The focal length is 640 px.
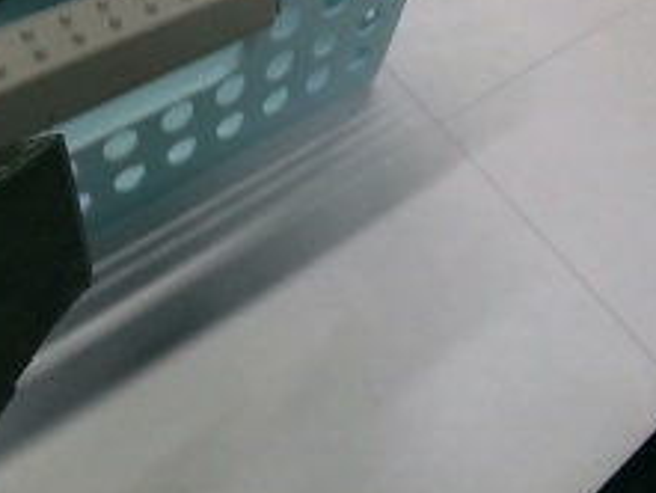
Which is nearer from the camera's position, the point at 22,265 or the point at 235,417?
the point at 22,265

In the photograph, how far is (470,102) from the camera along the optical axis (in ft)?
0.687

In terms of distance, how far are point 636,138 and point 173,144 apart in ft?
0.498

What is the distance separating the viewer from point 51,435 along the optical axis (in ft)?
0.509

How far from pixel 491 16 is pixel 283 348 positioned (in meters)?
0.143

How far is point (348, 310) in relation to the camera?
0.176 m

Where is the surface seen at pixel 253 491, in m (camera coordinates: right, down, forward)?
(-0.017, 0.058, 0.155)

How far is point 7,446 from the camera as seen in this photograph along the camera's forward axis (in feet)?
0.503

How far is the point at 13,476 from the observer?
0.494ft

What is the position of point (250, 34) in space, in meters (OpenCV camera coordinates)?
(-0.014, -0.040, 0.120)

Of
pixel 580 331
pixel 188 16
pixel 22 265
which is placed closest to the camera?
pixel 22 265

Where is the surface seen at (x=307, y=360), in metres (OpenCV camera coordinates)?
(-0.005, 0.029, 0.169)

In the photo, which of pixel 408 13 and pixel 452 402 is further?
pixel 408 13

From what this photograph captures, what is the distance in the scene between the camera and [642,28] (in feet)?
0.766

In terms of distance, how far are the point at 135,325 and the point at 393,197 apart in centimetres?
8.1

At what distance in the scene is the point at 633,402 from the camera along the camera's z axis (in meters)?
0.174

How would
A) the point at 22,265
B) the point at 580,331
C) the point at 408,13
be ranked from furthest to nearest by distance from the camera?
the point at 408,13 > the point at 580,331 > the point at 22,265

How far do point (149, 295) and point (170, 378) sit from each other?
0.023m

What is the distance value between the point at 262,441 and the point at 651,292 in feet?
0.394

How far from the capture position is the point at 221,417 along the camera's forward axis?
0.161 metres

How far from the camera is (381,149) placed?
0.650 feet

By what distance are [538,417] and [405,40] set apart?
0.424 ft

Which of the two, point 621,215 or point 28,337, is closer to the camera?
point 28,337
